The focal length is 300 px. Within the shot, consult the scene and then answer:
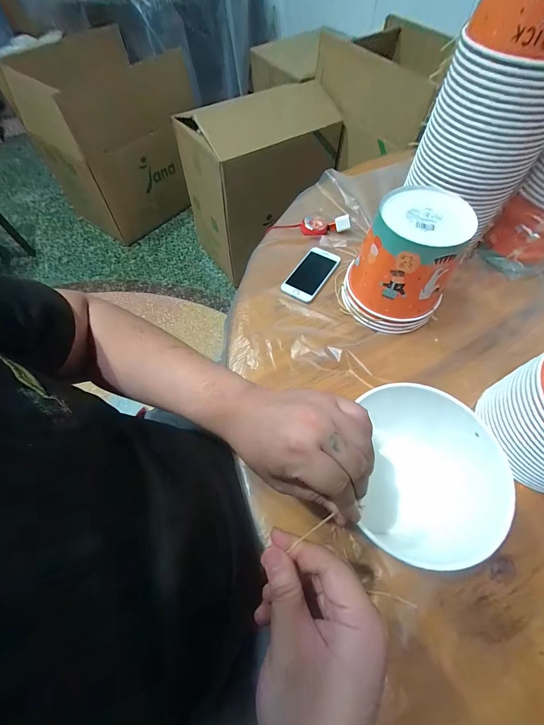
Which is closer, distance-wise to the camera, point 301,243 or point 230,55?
point 301,243

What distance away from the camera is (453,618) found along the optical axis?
334mm

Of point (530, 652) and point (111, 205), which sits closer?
point (530, 652)

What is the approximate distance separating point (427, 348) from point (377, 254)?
0.190 m

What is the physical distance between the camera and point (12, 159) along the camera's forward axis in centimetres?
183.0

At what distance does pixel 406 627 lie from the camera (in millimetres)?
331

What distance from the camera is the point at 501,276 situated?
58.3 cm

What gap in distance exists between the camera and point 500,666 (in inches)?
12.34

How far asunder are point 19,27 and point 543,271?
8.785ft

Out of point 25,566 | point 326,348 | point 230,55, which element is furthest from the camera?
point 230,55

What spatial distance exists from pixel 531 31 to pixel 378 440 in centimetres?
48.0

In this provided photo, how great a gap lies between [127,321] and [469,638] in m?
0.520

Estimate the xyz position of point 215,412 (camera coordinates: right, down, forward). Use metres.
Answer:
(-0.055, 0.049, 0.291)

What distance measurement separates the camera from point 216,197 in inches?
52.44

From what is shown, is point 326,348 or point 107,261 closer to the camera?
point 326,348

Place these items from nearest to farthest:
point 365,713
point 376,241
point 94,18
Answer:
point 365,713, point 376,241, point 94,18

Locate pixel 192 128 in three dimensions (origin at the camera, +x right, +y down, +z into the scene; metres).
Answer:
(-0.292, -0.857, 1.097)

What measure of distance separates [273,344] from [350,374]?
13.4 cm

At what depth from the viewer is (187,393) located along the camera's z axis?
31.0 centimetres

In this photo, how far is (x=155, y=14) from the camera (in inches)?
53.35

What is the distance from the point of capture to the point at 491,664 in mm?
315

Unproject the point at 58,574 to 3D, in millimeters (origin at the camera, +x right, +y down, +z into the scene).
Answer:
(-213, 212, 299)

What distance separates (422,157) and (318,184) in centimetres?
26.8
